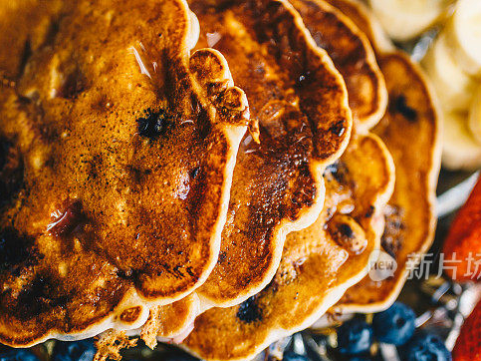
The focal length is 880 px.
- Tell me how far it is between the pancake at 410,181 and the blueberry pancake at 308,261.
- I get 4.5 cm.
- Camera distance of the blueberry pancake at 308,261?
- Close to 24.1 cm.
